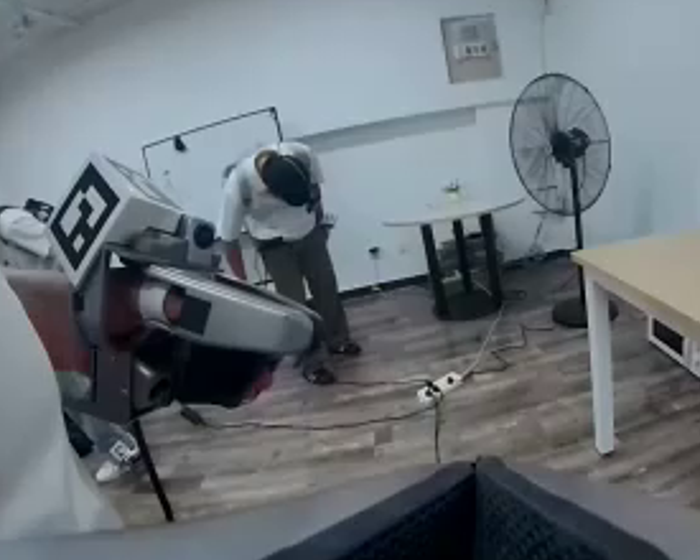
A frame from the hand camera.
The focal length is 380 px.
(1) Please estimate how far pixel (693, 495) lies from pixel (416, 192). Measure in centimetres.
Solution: 276 centimetres
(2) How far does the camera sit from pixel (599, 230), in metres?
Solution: 2.45 metres
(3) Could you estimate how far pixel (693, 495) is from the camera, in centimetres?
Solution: 77 centimetres
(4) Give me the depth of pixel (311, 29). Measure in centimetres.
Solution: 279 centimetres
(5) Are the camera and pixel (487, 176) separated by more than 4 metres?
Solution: nope
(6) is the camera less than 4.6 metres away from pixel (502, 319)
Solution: yep
